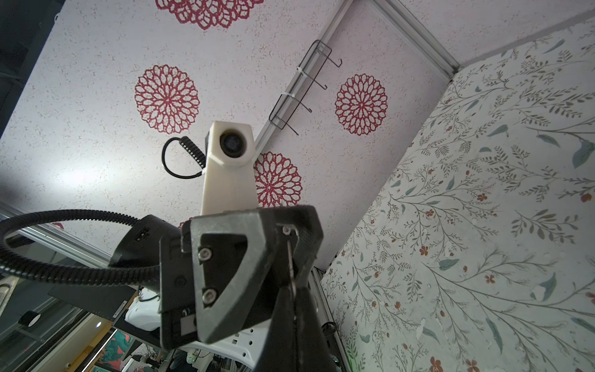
the spot at x=419, y=301 range from camera	0.346m
spatial distance the spot at x=153, y=57 to the spot at x=532, y=189	0.817m
camera depth of the spot at x=99, y=232	0.611m
lens-to-spot at x=153, y=57 distance	0.548m
farther of the spot at x=377, y=51 and the spot at x=532, y=189	the spot at x=377, y=51
depth of the spot at x=184, y=257	0.151m
